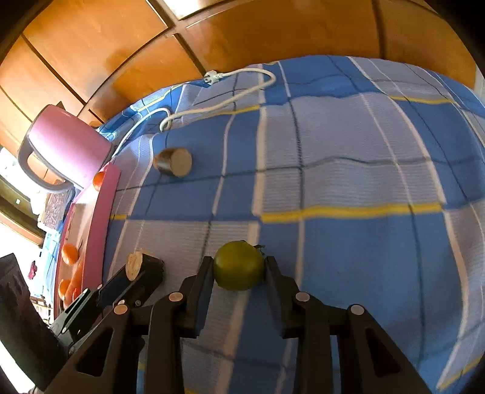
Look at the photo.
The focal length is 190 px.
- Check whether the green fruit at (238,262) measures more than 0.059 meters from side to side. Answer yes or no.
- no
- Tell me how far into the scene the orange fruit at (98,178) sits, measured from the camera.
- 0.251 meters
